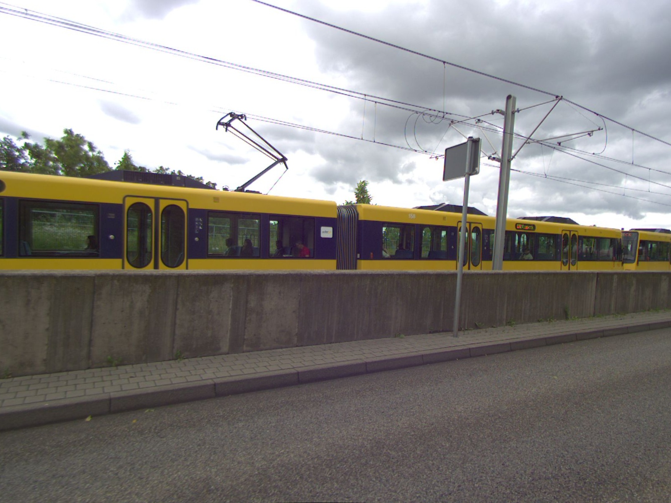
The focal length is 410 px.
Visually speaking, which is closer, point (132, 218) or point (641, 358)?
point (641, 358)

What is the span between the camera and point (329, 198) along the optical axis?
1238 cm

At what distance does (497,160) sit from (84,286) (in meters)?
14.5

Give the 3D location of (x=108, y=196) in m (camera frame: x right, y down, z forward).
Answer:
(-5.11, -1.18, 9.16)

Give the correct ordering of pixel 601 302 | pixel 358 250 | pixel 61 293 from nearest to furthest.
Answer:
pixel 61 293 → pixel 601 302 → pixel 358 250

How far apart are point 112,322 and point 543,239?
18.7 metres

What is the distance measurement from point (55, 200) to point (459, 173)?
8.19 meters

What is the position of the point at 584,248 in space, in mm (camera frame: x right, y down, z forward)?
(12382, -121, 20902)

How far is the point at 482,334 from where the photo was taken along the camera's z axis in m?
7.28

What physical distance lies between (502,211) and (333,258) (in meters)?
7.10

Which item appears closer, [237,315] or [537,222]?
[237,315]

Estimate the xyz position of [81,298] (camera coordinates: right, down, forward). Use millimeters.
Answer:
(-2812, 496, 4481)

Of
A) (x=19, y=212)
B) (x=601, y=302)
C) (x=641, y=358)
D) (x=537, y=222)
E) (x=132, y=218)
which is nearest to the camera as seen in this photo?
(x=641, y=358)

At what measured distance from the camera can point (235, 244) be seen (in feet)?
35.3

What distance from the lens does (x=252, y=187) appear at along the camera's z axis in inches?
465

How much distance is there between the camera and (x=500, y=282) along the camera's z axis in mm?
8320

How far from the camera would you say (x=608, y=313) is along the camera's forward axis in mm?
10174

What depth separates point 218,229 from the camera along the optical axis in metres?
10.6

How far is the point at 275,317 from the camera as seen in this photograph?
574 centimetres

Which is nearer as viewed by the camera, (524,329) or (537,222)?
(524,329)

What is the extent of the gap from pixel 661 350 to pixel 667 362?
3.47ft

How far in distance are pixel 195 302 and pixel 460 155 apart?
5.07 metres

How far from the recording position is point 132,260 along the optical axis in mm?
9449
